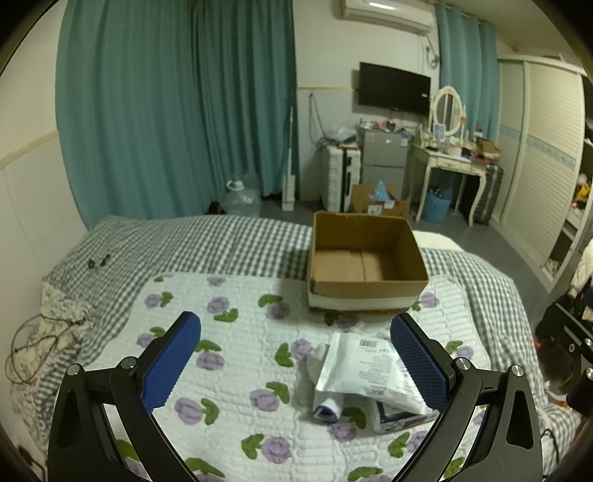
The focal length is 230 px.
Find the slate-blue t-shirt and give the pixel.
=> This photo doesn't show any slate-blue t-shirt.
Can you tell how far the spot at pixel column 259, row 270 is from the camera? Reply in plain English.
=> It's 507 millimeters away.
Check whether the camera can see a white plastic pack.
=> Yes
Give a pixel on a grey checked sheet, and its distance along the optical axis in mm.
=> column 208, row 245, 574 millimeters
